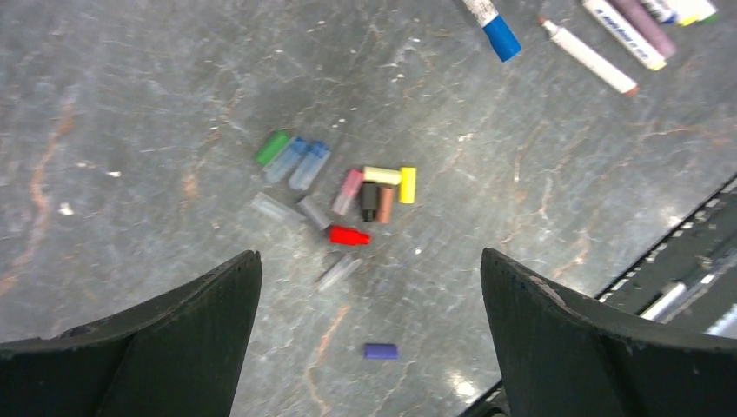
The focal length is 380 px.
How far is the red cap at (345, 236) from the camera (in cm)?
31.7
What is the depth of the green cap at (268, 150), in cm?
29.4
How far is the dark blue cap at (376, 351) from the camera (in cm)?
35.7
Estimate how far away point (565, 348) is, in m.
0.082
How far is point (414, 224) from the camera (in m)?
0.334
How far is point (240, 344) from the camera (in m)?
0.124
